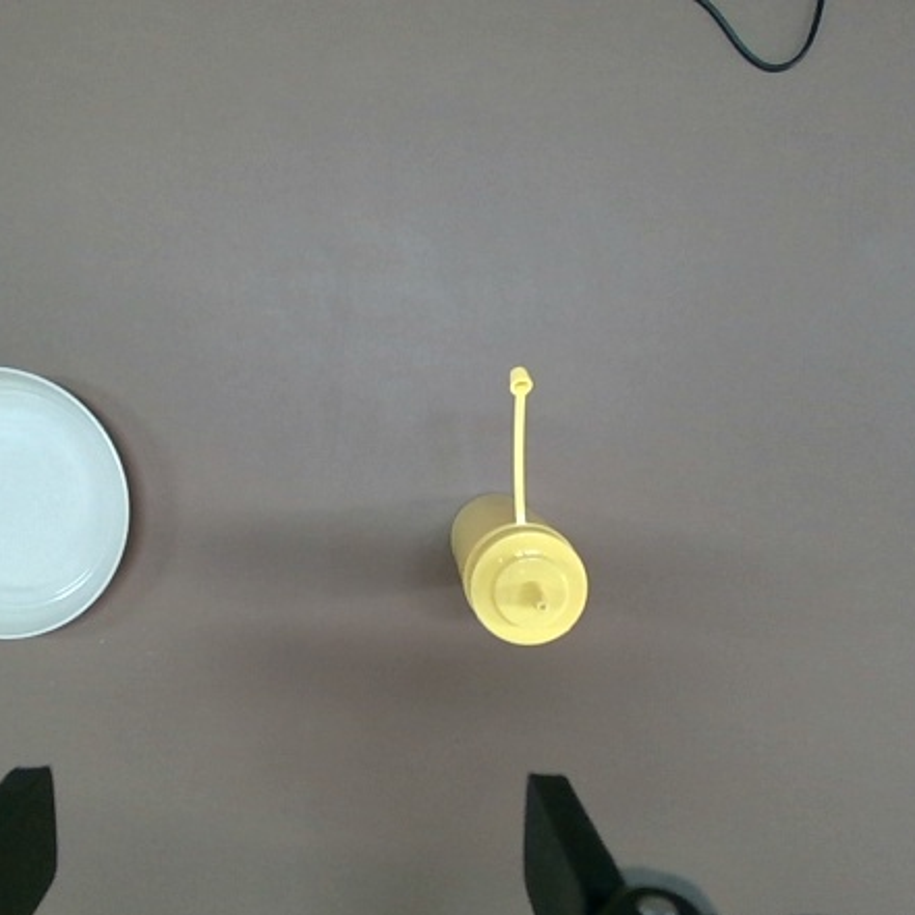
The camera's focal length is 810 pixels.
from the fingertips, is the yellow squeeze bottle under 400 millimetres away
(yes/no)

yes

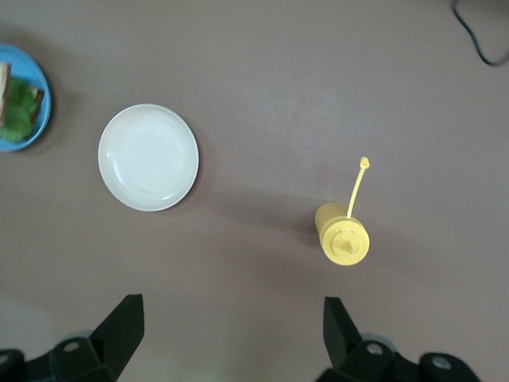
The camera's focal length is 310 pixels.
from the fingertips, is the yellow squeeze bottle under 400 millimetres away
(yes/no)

yes

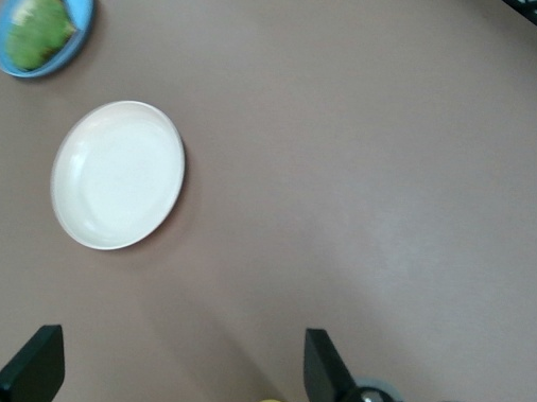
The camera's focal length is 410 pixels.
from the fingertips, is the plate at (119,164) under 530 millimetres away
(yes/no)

yes

